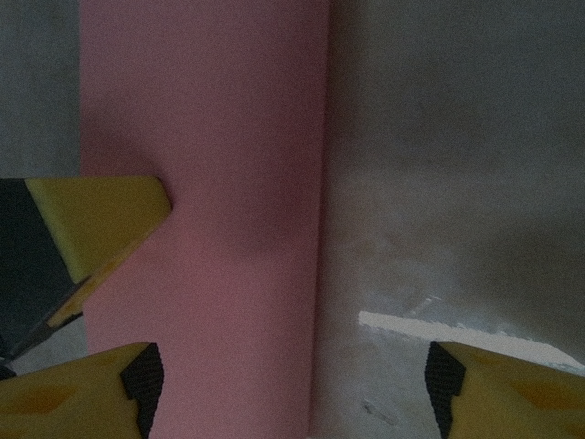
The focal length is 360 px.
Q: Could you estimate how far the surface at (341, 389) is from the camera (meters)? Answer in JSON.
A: {"result_m": 0.150}
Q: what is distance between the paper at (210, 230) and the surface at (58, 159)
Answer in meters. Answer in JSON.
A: {"result_m": 0.208}
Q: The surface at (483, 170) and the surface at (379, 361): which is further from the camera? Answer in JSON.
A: {"result": "surface at (379, 361)"}
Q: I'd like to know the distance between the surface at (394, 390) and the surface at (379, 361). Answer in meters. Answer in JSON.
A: {"result_m": 0.012}
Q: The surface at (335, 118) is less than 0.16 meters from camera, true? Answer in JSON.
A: {"result": true}
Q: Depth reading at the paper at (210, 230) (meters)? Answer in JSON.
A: {"result_m": 0.129}
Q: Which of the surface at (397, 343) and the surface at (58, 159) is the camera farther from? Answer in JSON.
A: {"result": "surface at (58, 159)"}
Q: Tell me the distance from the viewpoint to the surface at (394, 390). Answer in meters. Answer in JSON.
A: {"result_m": 0.134}
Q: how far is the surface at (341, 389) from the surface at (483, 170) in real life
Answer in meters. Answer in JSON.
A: {"result_m": 0.104}
